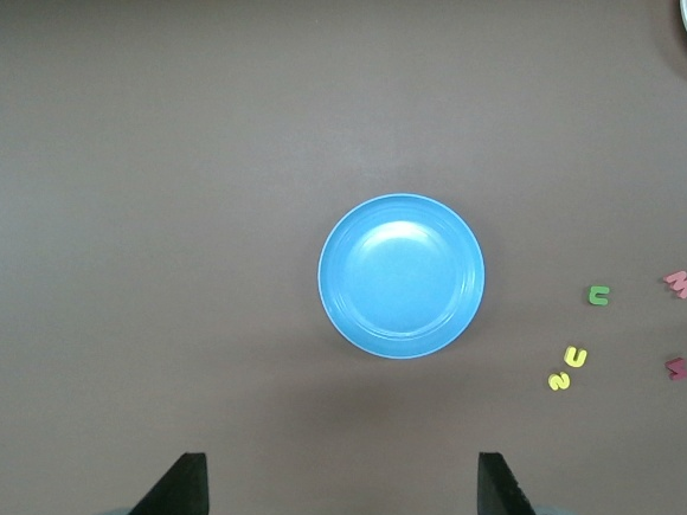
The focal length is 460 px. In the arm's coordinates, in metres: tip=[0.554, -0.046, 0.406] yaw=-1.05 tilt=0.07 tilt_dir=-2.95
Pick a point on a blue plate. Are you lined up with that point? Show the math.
Blue plate: pixel (402, 271)
Where the gripper would land: (372, 289)
Gap right in the image ≈ 0.037 m
Gap up in the image ≈ 0.022 m
Image right, in the arm's axes = (cos(yaw), sin(yaw)) = (cos(-1.05), sin(-1.05)) = (0.498, -0.867)
Image up, in the arm's axes = (-sin(yaw), cos(yaw)) = (0.867, 0.498)
Move = gap right · image right + gap up · image up = 0.037 · (0.498, -0.867) + 0.022 · (0.867, 0.498) = (0.037, -0.021) m
Target = tip + move = (0.554, -0.046) + (0.037, -0.021) = (0.591, -0.067) m
Length of the move = √(0.037² + (-0.021)²) = 0.043 m
Lined up (within 0.02 m)? 0.043 ≥ 0.02, so no
